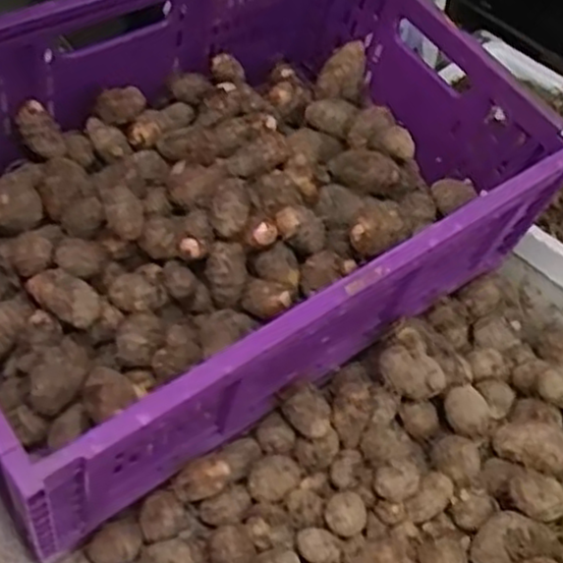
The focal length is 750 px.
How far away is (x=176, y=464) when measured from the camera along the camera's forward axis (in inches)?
26.38

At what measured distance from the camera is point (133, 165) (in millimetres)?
737

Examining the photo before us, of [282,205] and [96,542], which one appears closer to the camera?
[96,542]

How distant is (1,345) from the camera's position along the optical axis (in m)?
0.66

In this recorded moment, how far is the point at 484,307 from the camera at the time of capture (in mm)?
826

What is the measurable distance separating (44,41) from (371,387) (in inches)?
18.23

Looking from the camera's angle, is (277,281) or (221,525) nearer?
(221,525)

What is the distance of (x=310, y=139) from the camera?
84.1cm

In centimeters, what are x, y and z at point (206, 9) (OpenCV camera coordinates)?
(-8.2, -29.8, 81.2)

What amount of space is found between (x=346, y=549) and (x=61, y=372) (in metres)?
0.29

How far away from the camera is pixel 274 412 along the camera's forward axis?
0.72 meters

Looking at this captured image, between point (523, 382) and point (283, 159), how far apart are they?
34.0 cm

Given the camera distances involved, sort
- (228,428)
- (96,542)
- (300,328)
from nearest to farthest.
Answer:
1. (300,328)
2. (96,542)
3. (228,428)

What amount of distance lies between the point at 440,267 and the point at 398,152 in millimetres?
133

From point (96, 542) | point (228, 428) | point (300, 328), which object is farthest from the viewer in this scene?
point (228, 428)

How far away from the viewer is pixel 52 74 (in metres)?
0.74

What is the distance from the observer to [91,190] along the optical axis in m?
0.71

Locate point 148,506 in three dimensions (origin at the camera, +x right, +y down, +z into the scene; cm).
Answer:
(-11.7, 19.7, 65.4)

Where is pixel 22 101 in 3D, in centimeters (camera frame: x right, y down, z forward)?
(-26.1, -18.1, 74.2)

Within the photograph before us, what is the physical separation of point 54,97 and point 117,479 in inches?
15.66

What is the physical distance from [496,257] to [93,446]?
21.06 inches

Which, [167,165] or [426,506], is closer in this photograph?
[426,506]

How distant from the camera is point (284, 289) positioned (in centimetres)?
74.4
